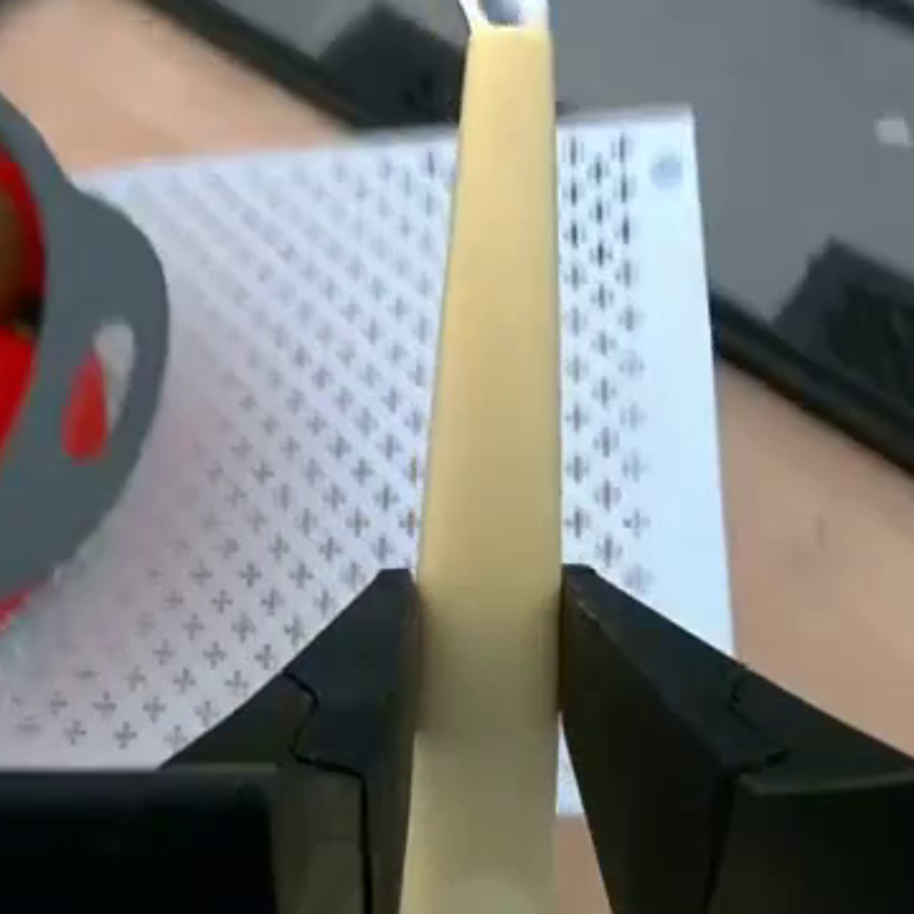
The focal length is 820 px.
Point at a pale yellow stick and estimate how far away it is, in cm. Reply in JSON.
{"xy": [486, 407], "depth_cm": 10.7}
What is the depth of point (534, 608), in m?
0.102
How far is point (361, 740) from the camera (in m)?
0.063
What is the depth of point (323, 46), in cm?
49.6
